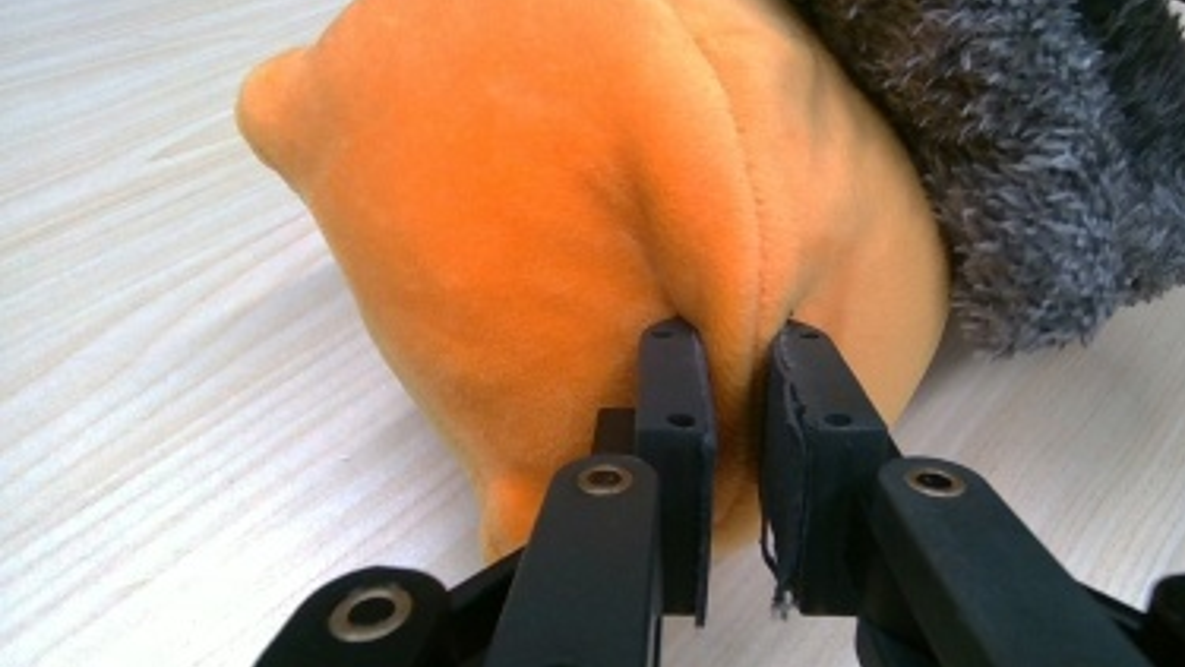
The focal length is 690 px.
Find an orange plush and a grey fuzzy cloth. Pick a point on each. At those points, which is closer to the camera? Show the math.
Orange plush: at (579, 143), depth: about 9.5 cm
Grey fuzzy cloth: at (1034, 80), depth: about 11.7 cm
Compare the depths: 9.5 < 11.7
Answer: orange plush
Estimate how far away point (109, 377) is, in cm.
17.2
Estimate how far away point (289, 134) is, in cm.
11.3
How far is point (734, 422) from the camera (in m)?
0.10
